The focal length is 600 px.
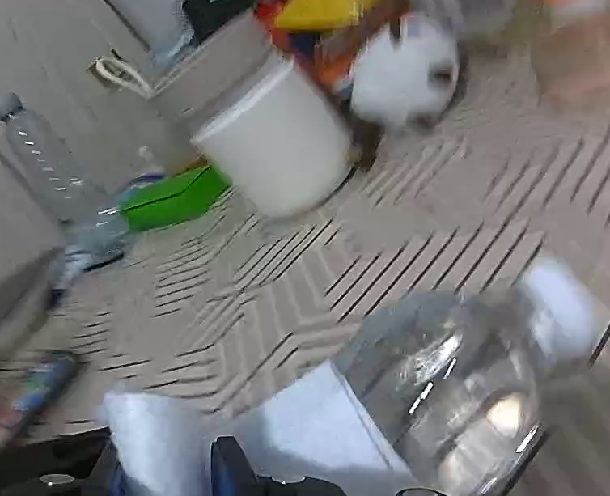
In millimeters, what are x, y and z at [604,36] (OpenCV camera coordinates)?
(180, -125, 306)

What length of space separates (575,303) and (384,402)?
0.06 meters

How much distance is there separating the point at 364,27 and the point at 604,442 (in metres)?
0.40

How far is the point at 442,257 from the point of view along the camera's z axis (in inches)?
11.46

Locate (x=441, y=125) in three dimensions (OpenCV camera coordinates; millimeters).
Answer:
(97, -86, 408)

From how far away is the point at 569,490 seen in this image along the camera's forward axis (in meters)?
0.16

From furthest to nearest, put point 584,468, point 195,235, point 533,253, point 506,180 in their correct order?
1. point 195,235
2. point 506,180
3. point 533,253
4. point 584,468

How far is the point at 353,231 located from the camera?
0.37 meters

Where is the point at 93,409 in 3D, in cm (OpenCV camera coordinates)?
(-14.1, 10.9, 37.7)

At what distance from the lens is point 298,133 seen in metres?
0.40

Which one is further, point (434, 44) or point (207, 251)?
point (207, 251)

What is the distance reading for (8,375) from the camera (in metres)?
0.53

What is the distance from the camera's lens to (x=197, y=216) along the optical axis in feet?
1.87

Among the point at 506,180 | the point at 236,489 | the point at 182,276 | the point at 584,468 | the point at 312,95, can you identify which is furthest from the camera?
the point at 182,276

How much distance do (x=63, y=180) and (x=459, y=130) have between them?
16.55 inches

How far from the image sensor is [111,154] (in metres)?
1.15

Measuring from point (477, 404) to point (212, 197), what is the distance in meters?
0.45

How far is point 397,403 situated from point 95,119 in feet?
3.60

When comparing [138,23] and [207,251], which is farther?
[138,23]

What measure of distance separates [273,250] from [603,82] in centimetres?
24.3

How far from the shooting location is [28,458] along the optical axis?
210 millimetres

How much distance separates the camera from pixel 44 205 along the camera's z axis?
107.9 centimetres

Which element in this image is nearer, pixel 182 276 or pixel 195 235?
pixel 182 276
